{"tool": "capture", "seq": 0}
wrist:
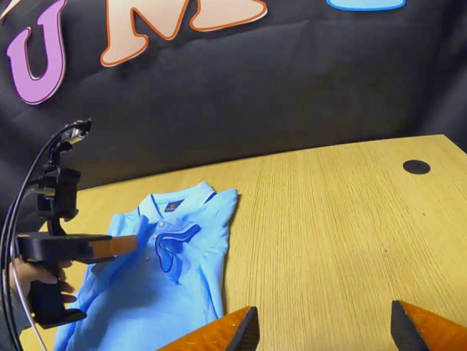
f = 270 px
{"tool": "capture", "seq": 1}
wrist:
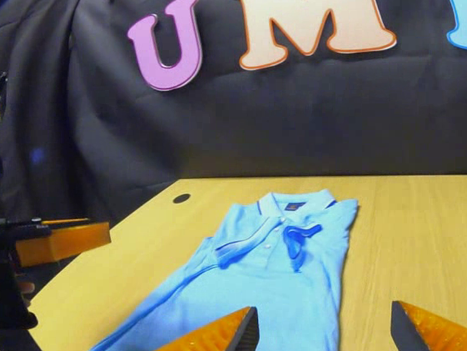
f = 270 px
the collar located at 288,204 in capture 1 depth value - 58 cm
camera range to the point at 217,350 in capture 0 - 9 cm
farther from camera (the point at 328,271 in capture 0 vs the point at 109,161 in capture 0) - the point at 109,161 in capture 0
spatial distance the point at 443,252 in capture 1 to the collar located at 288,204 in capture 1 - 35 cm
